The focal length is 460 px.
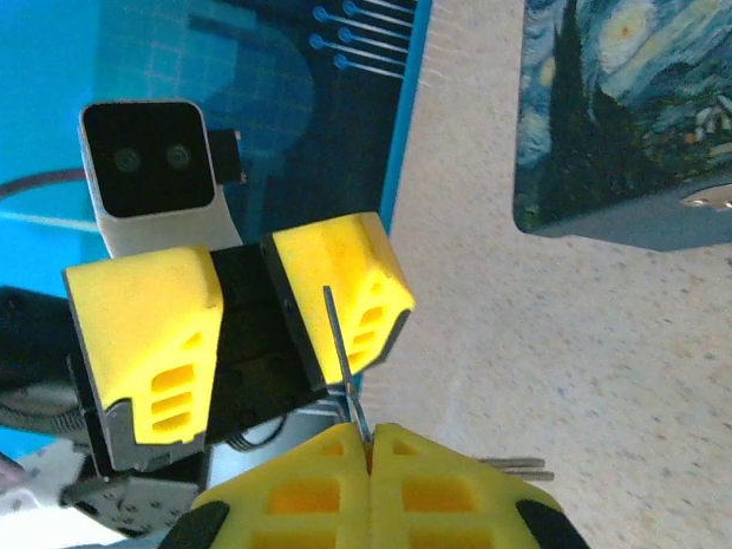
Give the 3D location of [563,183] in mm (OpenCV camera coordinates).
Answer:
(74, -34, 172)

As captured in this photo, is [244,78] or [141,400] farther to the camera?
[244,78]

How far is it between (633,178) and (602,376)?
0.132 meters

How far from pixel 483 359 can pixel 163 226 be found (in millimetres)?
255

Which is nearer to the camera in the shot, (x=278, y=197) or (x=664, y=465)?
(x=664, y=465)

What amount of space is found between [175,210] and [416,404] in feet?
1.138

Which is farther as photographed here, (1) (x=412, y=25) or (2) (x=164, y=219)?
(1) (x=412, y=25)

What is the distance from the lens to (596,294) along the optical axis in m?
0.249

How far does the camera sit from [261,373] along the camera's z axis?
168 mm

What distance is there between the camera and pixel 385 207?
695 millimetres

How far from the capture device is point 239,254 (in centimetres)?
17.9

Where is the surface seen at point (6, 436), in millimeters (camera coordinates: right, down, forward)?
(-434, 195, 549)

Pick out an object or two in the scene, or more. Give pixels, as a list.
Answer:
- key [339, 344]

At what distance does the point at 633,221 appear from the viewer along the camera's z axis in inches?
6.36

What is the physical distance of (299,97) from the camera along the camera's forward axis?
2.195 ft

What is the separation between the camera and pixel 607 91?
156 millimetres

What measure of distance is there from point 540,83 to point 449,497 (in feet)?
0.590

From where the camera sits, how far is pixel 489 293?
1.167 ft
